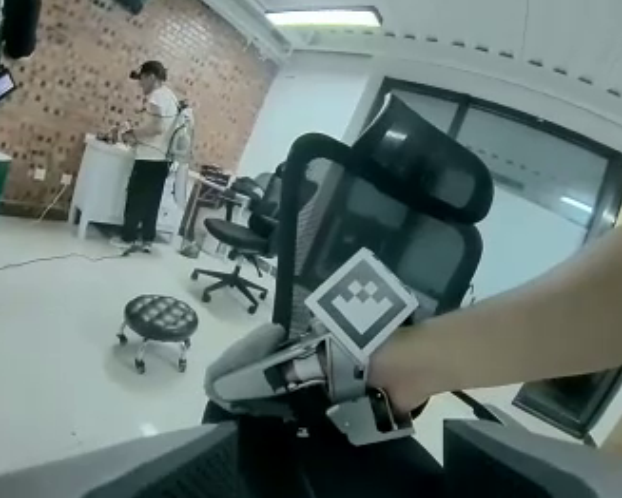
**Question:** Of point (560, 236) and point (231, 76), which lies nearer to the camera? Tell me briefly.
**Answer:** I'd say point (560, 236).

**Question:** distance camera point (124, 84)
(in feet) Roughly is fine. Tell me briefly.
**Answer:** I'd estimate 8 feet.

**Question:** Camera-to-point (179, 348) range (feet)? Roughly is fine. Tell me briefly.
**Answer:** I'd estimate 5 feet.

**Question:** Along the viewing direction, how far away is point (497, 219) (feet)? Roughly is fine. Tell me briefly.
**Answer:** 8 feet.

